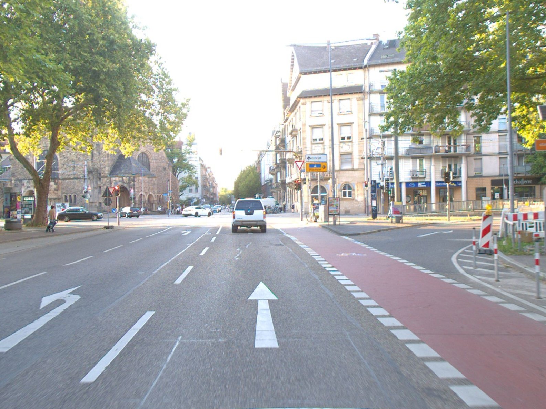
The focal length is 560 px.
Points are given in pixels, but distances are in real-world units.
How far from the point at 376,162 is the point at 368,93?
14.9 metres

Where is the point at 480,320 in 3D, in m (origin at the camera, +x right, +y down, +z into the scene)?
(2.69, 1.43, 7.16)

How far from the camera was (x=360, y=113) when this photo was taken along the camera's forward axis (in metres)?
73.6

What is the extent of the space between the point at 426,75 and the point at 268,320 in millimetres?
22607

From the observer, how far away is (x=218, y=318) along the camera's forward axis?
23.9ft

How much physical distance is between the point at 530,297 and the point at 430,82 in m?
19.8

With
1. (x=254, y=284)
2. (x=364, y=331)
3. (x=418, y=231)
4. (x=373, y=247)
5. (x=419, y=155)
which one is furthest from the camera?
(x=419, y=155)

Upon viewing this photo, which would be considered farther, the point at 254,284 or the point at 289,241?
the point at 289,241

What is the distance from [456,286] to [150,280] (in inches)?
225

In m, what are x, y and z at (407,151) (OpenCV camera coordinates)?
(17.41, -6.55, 71.63)

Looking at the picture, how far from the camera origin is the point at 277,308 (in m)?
7.94

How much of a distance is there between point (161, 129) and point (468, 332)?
41581 mm

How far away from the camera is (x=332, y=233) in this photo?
2538cm

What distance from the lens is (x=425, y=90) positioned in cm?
2953

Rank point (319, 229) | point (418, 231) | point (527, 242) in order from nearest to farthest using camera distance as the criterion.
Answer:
point (527, 242) → point (418, 231) → point (319, 229)

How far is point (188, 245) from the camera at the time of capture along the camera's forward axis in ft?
64.9

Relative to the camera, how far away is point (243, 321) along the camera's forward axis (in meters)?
7.26

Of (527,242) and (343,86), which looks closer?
(527,242)

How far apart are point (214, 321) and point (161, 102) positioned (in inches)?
1472

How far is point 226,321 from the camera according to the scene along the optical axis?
23.6 ft

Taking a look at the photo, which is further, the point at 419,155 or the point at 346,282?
the point at 419,155

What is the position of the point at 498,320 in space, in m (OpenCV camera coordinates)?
(2.89, 1.43, 7.08)

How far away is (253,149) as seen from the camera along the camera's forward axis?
150 ft
